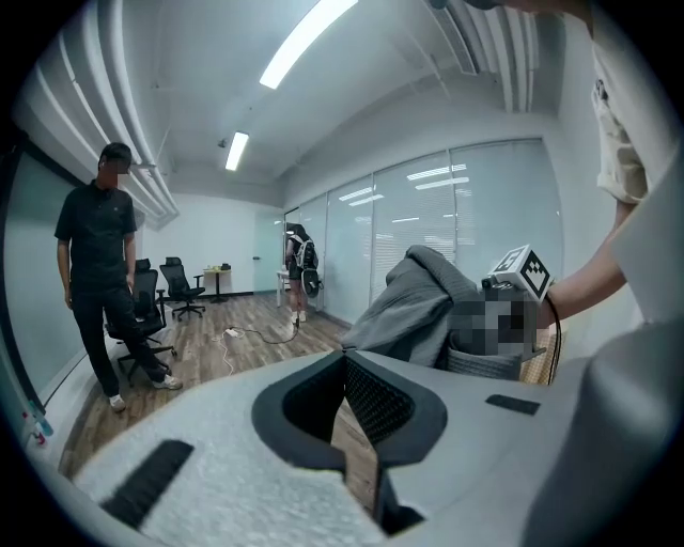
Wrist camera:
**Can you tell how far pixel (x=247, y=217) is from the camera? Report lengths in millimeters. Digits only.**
3891

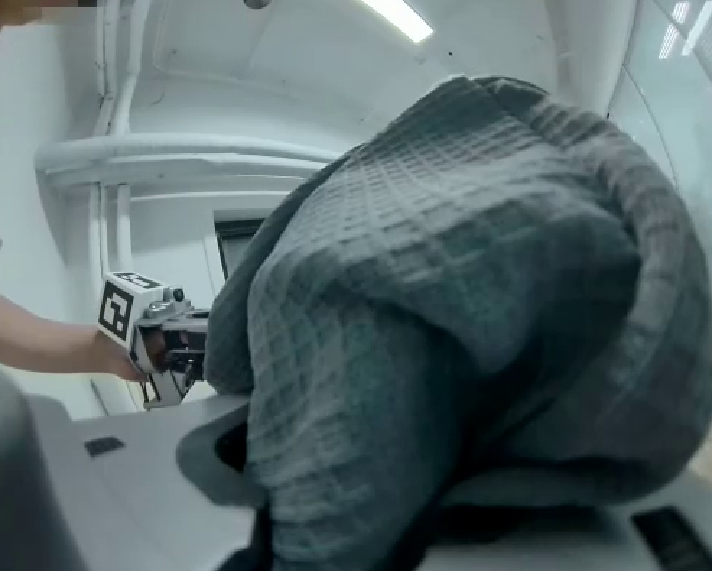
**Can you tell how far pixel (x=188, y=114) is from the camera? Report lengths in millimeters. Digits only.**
1337

